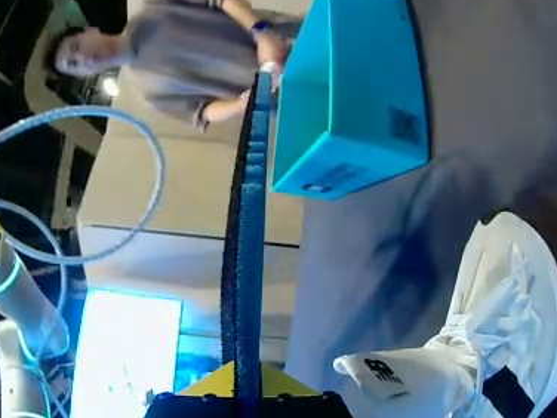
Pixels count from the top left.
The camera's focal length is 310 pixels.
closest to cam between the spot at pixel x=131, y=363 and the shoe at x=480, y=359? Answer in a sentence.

For the spot at pixel x=131, y=363 versus the shoe at x=480, y=359, closer to the camera is the shoe at x=480, y=359.

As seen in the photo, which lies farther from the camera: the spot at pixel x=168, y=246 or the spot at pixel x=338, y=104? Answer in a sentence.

Ranking the spot at pixel x=168, y=246 and the spot at pixel x=338, y=104 by depth, the farther comes out as the spot at pixel x=168, y=246.

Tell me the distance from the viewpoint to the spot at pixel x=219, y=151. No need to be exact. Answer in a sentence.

The spot at pixel x=219, y=151 sits 7ft from the camera.

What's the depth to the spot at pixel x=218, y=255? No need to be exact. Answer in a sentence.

The spot at pixel x=218, y=255 appears at a camera distance of 6ft.

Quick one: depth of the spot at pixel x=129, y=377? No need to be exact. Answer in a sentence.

The picture puts the spot at pixel x=129, y=377 at a depth of 5ft.

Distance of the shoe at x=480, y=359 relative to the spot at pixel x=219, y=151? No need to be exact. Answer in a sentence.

Between the spot at pixel x=219, y=151 and the shoe at x=480, y=359, the distance is 7ft.

